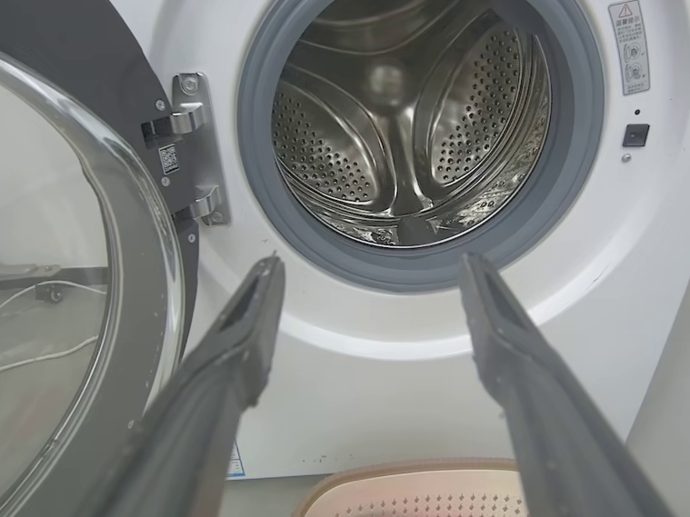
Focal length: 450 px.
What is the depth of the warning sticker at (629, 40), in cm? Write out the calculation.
Physical size ≈ 8.2 cm
Endpoints: (623, 1), (639, 92)
Size in the image = sqrt((639 - 623)^2 + (92 - 1)^2) = 92 px
Distance from the camera = focal length * physical size / size in the image = 450 * 8.2 / 92 = 40.1 cm
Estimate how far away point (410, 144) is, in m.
0.821
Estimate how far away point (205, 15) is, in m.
0.369
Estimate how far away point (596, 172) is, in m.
0.453
